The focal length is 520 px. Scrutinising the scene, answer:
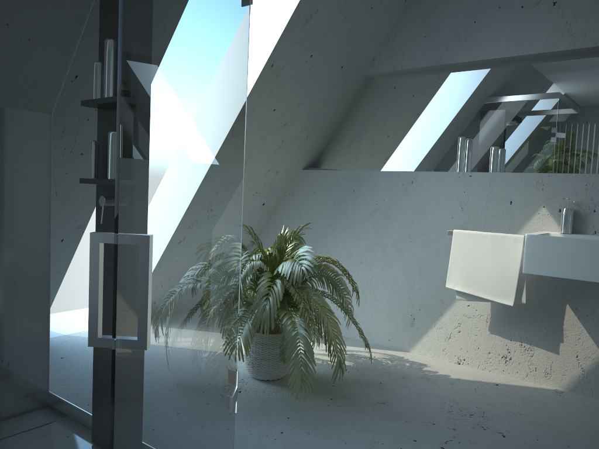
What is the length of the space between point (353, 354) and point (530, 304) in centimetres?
114

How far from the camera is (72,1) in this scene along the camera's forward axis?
6.88ft

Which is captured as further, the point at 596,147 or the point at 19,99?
the point at 596,147

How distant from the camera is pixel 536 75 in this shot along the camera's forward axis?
10.2 feet

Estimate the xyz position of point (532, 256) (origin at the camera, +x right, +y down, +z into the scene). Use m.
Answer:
(1.19, 0.16, 2.65)

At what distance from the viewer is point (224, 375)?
1.47 metres

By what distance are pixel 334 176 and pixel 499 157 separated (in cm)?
117

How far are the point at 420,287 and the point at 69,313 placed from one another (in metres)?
2.16

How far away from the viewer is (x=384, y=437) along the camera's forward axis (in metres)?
2.28

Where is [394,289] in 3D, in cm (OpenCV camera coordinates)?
(66, 45, 358)

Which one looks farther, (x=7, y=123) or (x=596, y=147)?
(x=596, y=147)

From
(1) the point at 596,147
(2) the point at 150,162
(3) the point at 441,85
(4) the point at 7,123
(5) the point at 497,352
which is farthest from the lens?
(3) the point at 441,85

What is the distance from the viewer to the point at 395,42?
3.53 metres

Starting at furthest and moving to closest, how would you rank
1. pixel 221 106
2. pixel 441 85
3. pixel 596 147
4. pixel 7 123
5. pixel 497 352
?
pixel 441 85 > pixel 497 352 > pixel 596 147 > pixel 7 123 > pixel 221 106

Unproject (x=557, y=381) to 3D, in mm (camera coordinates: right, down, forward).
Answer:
(1472, 897, 2963)

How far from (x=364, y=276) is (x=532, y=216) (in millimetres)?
1214

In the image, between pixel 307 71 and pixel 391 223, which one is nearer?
pixel 307 71

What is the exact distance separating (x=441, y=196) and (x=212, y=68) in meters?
2.49

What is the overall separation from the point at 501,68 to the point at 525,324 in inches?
61.7

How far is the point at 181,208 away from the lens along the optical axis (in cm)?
94

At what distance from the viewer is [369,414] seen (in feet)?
8.24

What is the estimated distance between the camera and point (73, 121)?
7.43ft

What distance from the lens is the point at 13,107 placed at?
224cm
